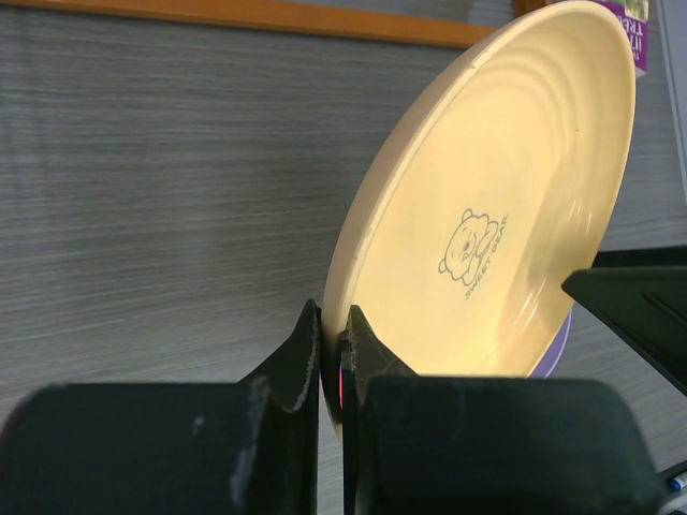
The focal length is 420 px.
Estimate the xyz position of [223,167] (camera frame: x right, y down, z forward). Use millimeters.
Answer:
(-93, -71, 323)

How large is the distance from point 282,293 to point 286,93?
0.164 m

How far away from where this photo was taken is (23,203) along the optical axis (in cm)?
27.2

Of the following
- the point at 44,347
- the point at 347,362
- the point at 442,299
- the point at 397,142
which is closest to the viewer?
the point at 347,362

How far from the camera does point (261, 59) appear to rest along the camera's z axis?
340mm

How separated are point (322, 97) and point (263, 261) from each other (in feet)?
0.492

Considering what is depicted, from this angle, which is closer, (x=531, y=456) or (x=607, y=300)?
(x=531, y=456)

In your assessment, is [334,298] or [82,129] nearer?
[334,298]

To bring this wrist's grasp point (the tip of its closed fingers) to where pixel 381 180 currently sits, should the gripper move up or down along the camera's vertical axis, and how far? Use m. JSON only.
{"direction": "up", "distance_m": 0.039}

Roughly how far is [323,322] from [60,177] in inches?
10.01

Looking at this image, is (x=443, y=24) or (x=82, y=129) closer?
(x=82, y=129)

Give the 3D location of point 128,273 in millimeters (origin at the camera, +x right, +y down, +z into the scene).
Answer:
(-151, 9, 293)

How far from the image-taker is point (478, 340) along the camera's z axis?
0.227 metres

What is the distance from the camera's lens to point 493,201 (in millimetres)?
193

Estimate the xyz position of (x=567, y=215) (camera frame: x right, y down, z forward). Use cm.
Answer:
(12.1, -2.4, 22.8)

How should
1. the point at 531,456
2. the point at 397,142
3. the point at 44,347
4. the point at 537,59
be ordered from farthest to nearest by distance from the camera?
1. the point at 44,347
2. the point at 537,59
3. the point at 397,142
4. the point at 531,456

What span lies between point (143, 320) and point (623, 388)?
1.656ft

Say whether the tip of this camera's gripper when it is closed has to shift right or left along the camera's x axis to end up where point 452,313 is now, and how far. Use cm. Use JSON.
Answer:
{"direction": "right", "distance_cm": 5.6}

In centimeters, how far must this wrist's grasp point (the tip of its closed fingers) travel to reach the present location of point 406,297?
4.1

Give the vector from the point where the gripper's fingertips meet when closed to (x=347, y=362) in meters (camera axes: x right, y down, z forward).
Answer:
(0.004, 0.004, -0.056)

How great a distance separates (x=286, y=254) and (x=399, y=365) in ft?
0.842

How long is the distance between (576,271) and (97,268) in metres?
0.298

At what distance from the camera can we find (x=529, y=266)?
233 millimetres

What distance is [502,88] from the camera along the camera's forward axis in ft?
0.520

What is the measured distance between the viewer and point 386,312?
6.77 inches

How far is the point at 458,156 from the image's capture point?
0.165 m

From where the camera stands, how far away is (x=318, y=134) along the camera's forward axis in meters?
0.355
